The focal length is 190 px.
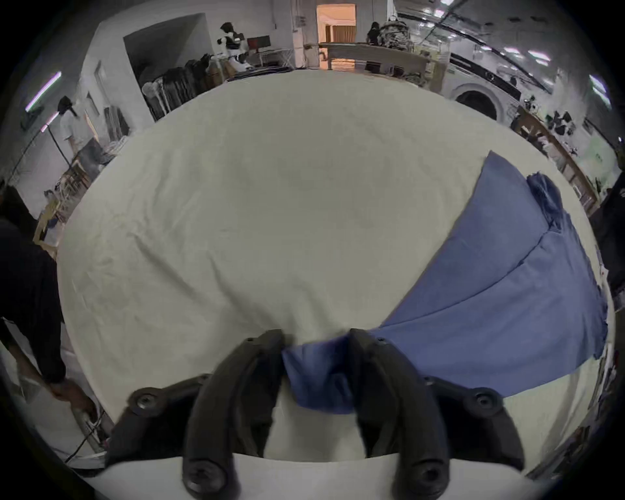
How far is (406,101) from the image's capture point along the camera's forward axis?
0.31 meters

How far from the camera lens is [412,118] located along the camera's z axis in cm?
26.0

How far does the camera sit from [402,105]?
0.944 feet

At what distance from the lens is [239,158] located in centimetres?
20.1

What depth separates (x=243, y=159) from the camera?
20.0 cm

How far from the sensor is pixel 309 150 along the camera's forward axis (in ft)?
0.66

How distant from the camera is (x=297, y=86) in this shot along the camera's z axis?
13.08 inches
